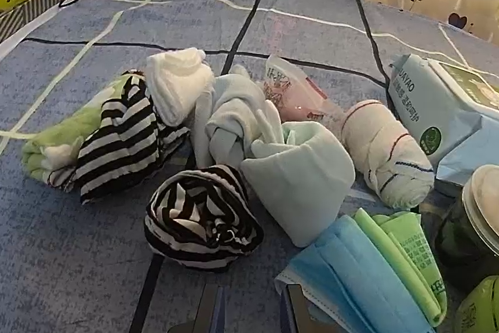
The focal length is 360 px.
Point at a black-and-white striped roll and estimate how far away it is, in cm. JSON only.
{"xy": [202, 222], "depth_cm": 18.9}
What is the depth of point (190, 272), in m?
0.192
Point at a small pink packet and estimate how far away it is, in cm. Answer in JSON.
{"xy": [286, 89], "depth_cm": 24.2}
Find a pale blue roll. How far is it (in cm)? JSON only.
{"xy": [301, 178], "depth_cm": 18.0}
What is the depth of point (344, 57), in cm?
36.8
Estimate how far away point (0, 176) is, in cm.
21.9
